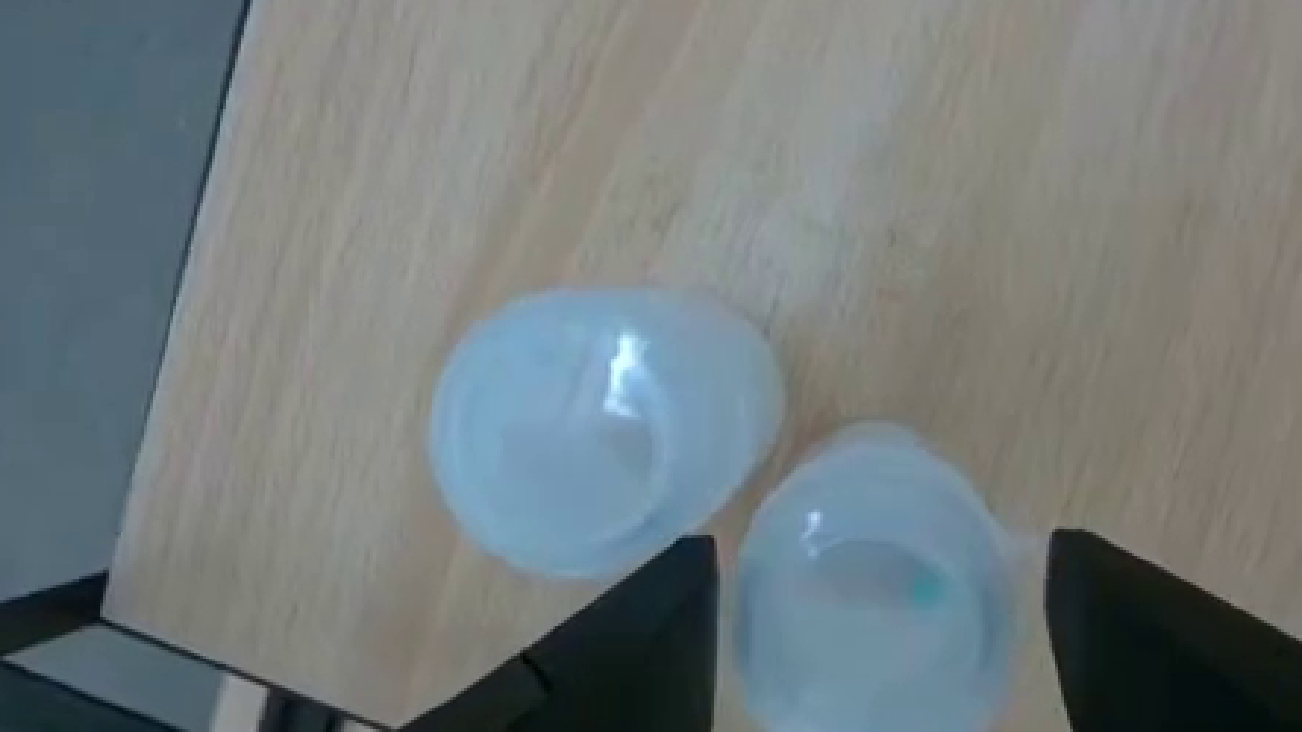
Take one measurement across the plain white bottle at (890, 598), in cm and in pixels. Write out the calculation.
Real span ≈ 3.0 cm
Edge pixels: (736, 598), (1012, 598)
Span in pixels = 1012 - 736 = 276 px
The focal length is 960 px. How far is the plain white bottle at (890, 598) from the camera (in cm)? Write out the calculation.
Depth = focal length × real span / span in pixels = 960 × 3.0 / 276 = 10.4 cm
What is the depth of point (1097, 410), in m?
0.152
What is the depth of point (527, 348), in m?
0.100
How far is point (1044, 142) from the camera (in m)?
0.149
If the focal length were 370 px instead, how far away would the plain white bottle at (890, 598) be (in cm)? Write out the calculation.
Depth = focal length × real span / span in pixels = 370 × 3.0 / 276 = 4.0 cm
